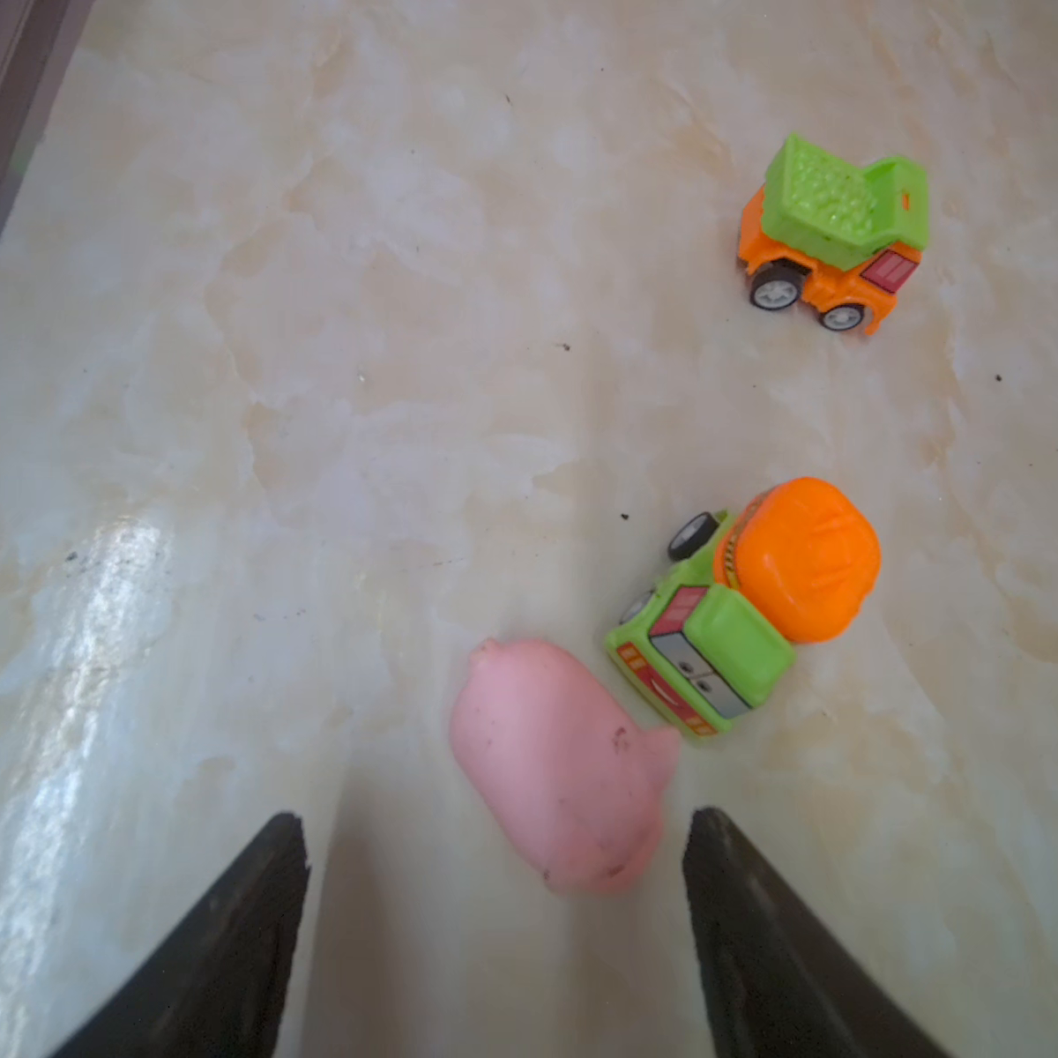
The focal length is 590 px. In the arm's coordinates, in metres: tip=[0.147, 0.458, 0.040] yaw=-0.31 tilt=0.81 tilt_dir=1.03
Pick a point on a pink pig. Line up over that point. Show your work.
Pink pig: pixel (567, 773)
Where the gripper would land: (458, 813)
Gap right in the image ≈ 0.014 m
Gap up in the image ≈ 0.009 m
Image right, in the arm's axes = (cos(yaw), sin(yaw)) = (cos(-0.31), sin(-0.31)) = (0.952, -0.305)
Image up, in the arm's axes = (-sin(yaw), cos(yaw)) = (0.305, 0.952)
Move = gap right * image right + gap up * image up = 0.014 * (0.952, -0.305) + 0.009 * (0.305, 0.952) = (0.016, 0.004) m
Target = tip + move = (0.147, 0.458) + (0.016, 0.004) = (0.163, 0.462) m
Distance to move = sqrt(0.016^2 + 0.004^2) = 0.016 m
Lined up already (within 0.02 m)? 0.016 < 0.02, so yes
